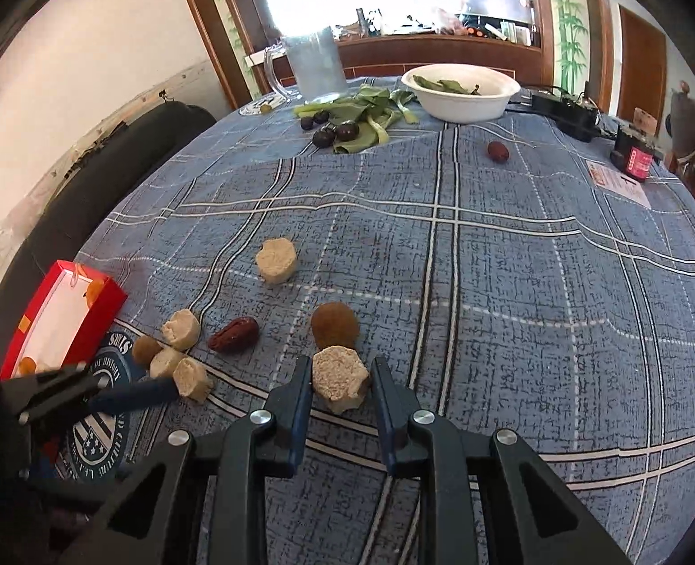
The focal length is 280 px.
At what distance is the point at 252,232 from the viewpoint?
213 millimetres

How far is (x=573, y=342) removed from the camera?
10.8cm

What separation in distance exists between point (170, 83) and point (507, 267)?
1.718m

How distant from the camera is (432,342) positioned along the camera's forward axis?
12.9 centimetres

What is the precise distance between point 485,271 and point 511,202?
7.7 centimetres

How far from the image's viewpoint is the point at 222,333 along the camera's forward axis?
14.1 centimetres

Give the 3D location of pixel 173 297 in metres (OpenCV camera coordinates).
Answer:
(-0.136, 0.010, 0.187)

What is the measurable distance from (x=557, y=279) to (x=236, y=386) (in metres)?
0.196

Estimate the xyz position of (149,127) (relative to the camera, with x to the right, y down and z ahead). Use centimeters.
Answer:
(-85.6, -69.0, 83.6)

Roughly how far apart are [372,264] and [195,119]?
1354 millimetres

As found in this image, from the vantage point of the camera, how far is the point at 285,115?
41.0cm

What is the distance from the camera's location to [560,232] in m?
0.152

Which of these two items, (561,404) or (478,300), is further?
(478,300)

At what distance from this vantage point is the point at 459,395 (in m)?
0.111

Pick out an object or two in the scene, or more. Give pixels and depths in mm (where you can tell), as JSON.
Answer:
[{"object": "white bowl", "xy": [460, 92]}, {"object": "red tray", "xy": [61, 312]}, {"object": "red date", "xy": [235, 334], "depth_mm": 139}, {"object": "black sofa", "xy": [97, 168]}, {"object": "brown fruit", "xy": [335, 322], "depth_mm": 127}, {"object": "glass jug", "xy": [314, 62]}]

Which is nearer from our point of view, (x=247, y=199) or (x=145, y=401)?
(x=145, y=401)

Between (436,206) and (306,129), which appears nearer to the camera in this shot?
(436,206)

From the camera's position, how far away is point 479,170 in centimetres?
20.9
